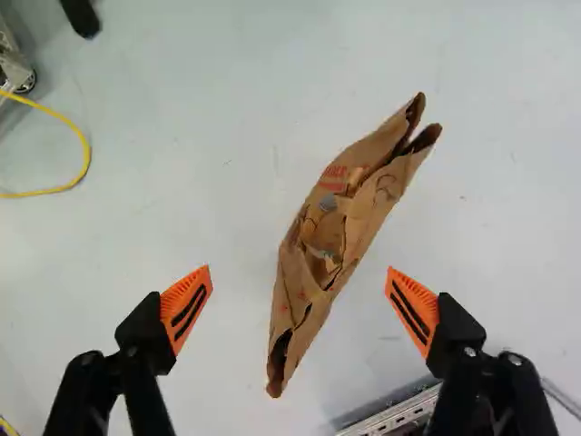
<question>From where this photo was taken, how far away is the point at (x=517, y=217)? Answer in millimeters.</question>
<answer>Approx. 514 mm.</answer>
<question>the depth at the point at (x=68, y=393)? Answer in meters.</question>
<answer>Approx. 0.085 m.</answer>
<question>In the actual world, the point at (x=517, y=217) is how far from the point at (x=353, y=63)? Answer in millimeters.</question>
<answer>Approx. 546 mm.</answer>
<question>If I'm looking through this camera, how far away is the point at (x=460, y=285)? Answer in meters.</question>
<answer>Approx. 0.541 m.</answer>
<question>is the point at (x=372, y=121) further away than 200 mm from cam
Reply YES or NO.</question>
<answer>YES.</answer>
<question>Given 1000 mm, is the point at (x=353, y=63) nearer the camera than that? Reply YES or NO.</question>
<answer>YES.</answer>
